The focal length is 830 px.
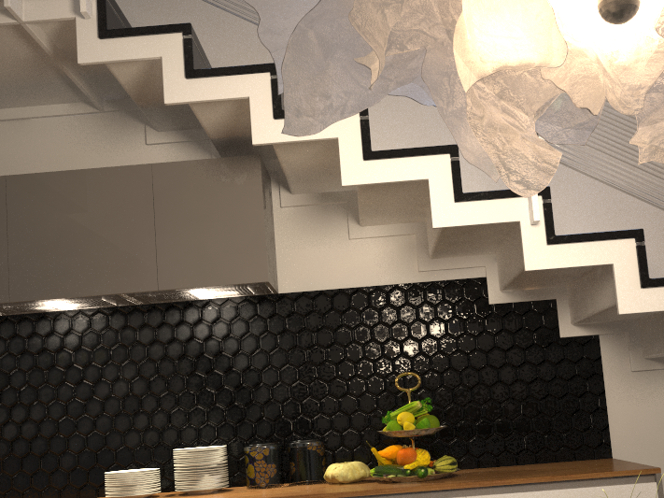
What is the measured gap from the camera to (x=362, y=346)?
3.59 meters

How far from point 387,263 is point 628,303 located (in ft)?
4.03

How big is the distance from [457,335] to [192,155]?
1442mm

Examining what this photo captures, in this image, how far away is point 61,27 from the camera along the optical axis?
3.17 m

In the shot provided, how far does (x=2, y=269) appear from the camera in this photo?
339cm

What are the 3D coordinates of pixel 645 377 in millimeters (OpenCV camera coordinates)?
(1364, 554, 3523)

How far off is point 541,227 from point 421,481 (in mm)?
1064

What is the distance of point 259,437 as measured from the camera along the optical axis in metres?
3.54

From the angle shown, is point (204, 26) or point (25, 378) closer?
point (25, 378)

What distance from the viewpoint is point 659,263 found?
362 centimetres

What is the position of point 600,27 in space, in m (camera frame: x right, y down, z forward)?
(0.39, -0.32, 1.22)

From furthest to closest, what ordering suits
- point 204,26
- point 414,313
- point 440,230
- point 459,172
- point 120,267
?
point 204,26 > point 414,313 > point 120,267 > point 440,230 > point 459,172

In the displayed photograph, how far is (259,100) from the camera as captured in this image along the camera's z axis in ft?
9.52

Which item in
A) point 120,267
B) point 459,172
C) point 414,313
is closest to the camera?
point 459,172

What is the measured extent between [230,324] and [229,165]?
2.31ft

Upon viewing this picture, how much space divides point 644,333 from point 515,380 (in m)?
0.58

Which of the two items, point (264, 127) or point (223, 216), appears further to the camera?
point (223, 216)

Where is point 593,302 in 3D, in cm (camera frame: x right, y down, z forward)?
(102, 21, 318)

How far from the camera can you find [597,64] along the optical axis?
4.10ft

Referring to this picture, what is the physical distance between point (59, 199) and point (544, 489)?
2220mm

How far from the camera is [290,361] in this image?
360 centimetres

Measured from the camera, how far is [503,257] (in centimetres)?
344
